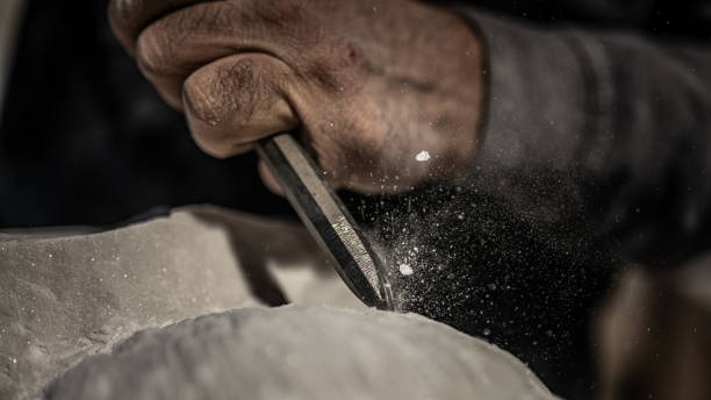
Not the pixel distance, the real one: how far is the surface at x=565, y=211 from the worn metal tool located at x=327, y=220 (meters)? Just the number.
0.095
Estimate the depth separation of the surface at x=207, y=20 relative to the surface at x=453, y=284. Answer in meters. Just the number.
0.078
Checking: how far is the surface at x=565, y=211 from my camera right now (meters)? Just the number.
0.361
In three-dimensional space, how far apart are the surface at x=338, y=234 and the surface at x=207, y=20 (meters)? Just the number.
0.127
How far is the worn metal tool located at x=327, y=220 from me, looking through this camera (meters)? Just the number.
0.383
